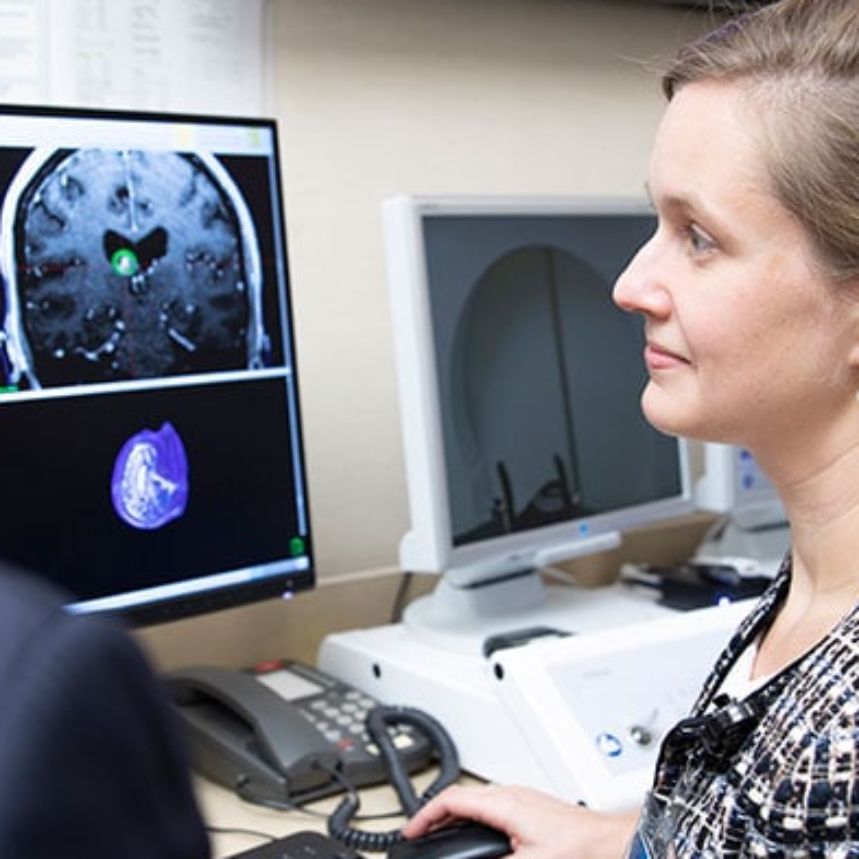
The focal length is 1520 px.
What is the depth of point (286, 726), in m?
1.470
